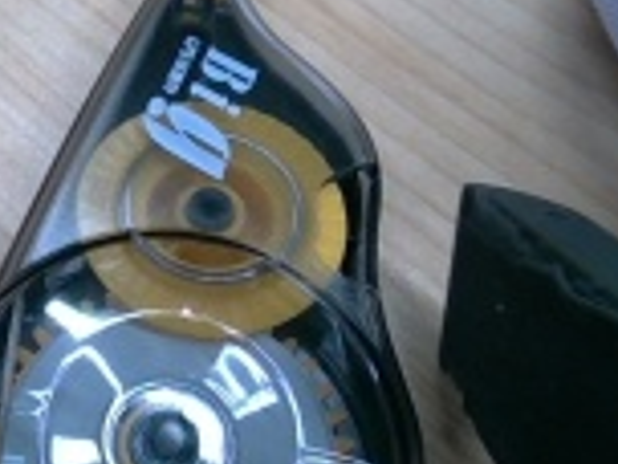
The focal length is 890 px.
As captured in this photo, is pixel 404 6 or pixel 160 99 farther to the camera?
pixel 404 6

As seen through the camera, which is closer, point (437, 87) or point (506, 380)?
point (506, 380)

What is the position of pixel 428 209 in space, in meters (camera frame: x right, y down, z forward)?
(0.015, -0.003, 0.122)

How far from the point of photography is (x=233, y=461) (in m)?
0.078

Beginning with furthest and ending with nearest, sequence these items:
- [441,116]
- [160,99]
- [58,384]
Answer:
[441,116], [160,99], [58,384]

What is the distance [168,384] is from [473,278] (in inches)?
1.26

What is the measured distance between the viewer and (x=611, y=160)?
0.429 feet

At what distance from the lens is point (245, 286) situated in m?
0.086

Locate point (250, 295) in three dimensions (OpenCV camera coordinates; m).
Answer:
(-0.006, 0.006, 0.085)

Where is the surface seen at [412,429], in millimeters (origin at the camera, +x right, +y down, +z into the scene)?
(9, 18, 84)

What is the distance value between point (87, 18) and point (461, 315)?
0.227 feet

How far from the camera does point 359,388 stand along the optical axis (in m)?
0.084

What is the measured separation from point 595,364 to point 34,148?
7.3cm

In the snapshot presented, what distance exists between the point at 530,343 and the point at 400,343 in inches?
1.20

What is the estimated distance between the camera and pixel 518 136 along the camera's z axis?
13.0 centimetres

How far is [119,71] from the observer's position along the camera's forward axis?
0.322ft

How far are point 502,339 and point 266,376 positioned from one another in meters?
0.022

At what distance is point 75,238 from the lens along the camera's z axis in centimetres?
8.8

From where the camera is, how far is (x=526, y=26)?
0.140 m

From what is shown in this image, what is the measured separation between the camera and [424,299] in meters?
0.116

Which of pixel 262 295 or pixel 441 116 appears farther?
pixel 441 116

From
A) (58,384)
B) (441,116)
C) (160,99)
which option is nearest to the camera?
(58,384)

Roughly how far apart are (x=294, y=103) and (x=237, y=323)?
1.08 inches
